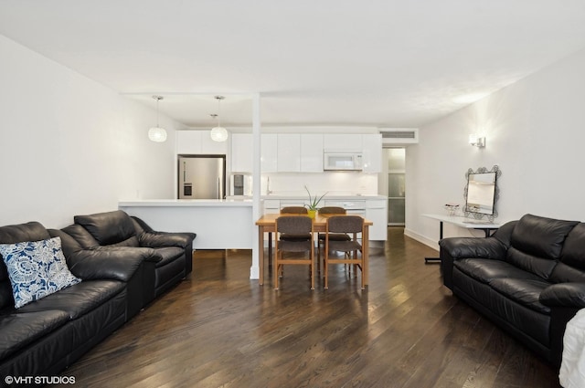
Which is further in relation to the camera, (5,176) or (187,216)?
(187,216)

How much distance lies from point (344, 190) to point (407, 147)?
2.12 meters

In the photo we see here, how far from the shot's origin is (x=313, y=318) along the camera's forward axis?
9.43ft

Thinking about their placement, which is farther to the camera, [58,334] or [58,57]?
[58,57]

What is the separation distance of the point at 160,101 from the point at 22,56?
6.46 ft

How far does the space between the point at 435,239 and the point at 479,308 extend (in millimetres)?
3171

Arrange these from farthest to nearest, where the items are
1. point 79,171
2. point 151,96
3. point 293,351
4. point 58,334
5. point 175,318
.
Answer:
point 151,96 → point 79,171 → point 175,318 → point 293,351 → point 58,334

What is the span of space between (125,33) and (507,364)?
13.3 feet

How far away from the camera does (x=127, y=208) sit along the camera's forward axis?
14.6 ft

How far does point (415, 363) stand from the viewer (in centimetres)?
215

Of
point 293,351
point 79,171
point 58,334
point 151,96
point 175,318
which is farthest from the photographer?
point 151,96

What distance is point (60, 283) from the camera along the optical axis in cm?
241

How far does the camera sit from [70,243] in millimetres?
2887

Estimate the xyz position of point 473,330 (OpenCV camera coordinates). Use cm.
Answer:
(162, 122, 265)

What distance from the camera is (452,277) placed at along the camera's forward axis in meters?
3.39

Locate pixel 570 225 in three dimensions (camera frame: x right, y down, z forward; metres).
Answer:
(2.61, 0.30, 2.77)

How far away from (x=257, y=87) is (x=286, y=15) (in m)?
1.72

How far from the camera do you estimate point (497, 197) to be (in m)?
4.16

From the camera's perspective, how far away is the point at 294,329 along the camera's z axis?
104 inches

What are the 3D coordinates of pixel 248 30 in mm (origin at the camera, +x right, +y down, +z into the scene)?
(-380, -1402, 2523)

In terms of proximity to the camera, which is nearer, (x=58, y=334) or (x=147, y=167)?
(x=58, y=334)

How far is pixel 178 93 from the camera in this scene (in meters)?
4.21

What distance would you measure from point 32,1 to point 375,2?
2475 mm
